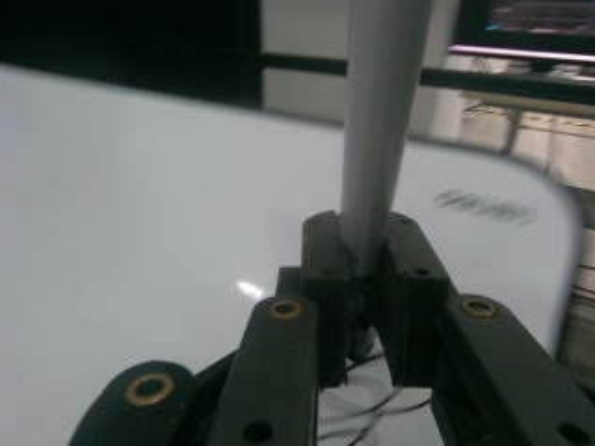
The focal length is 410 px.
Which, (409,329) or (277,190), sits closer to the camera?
(409,329)

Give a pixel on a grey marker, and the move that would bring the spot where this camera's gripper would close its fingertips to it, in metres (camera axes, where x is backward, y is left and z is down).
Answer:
(383, 121), offset (0.043, 0.001, -0.024)

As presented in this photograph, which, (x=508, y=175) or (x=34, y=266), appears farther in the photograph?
(x=34, y=266)

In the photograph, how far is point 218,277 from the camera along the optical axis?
0.512 ft

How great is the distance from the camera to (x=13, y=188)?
0.225 m

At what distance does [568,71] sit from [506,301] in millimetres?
1542

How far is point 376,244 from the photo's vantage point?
9.0 centimetres

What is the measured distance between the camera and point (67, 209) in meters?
0.203

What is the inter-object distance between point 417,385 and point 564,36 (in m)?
1.576

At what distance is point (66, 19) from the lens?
3.720 feet

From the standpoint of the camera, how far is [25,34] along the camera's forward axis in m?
1.061

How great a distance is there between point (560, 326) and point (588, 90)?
0.887 metres

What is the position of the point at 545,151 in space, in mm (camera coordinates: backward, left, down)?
(-2288, -1465, -422)

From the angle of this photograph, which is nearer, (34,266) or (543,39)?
(34,266)

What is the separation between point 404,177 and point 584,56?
1.502m

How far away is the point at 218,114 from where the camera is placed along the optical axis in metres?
0.196

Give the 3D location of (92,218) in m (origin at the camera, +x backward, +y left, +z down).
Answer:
(-0.194, 0.096, -0.002)

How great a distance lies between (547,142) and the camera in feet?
7.732
